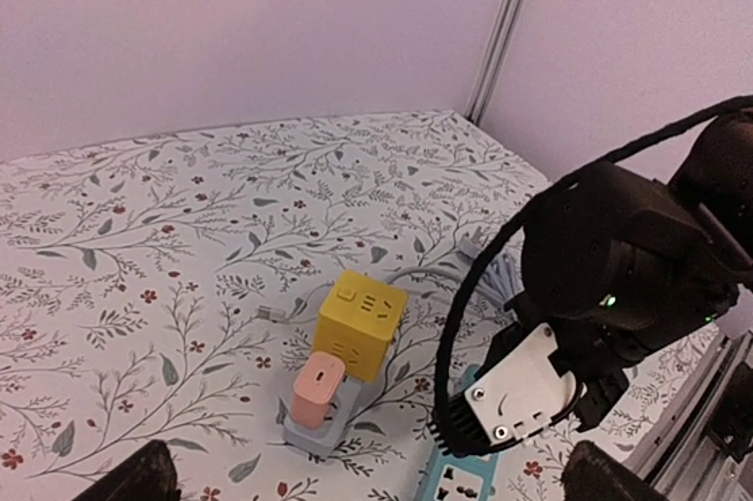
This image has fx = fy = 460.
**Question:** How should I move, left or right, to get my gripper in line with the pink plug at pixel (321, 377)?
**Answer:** Left.

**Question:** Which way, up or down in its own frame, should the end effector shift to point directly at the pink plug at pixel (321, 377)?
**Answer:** Down.

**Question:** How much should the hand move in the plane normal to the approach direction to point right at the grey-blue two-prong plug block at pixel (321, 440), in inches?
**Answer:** Left: 1.4 inches / down: 7.3 inches.

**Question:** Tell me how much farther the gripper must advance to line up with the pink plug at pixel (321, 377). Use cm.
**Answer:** 18.6 centimeters.

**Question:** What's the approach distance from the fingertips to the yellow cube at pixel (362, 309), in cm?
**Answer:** 23.7 centimeters.

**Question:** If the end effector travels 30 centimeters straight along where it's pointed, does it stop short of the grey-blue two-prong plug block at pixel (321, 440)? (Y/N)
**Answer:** N.

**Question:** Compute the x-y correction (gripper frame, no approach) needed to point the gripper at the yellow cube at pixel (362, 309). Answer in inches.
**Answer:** Left: 0.2 inches / down: 4.4 inches.

